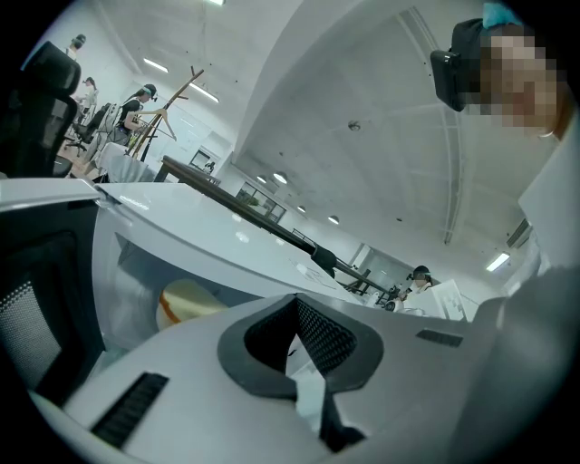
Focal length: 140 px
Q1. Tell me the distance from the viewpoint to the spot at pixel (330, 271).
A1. approximately 1119 mm

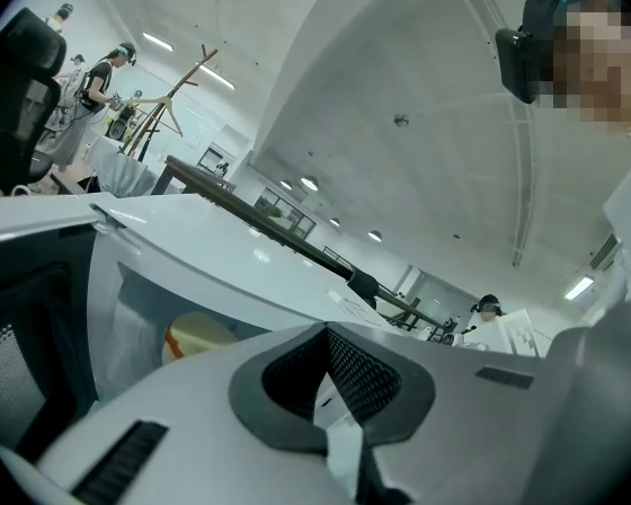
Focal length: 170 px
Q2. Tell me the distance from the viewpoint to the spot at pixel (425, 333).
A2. approximately 1248 mm

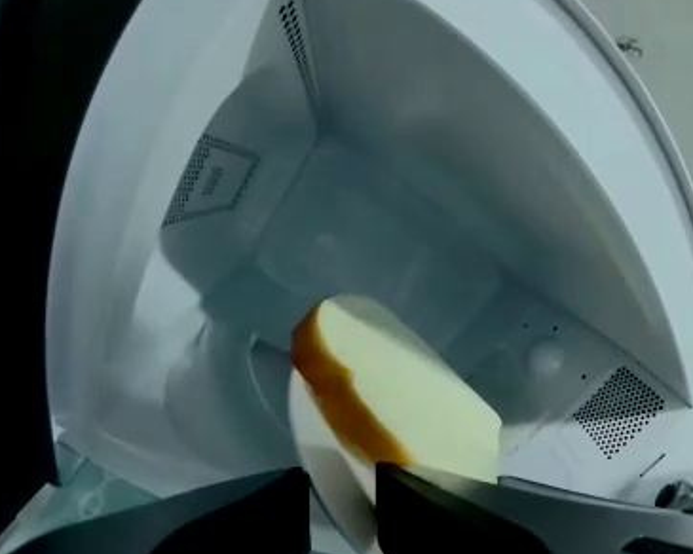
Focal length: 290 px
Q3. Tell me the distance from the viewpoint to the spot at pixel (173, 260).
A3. approximately 179 mm

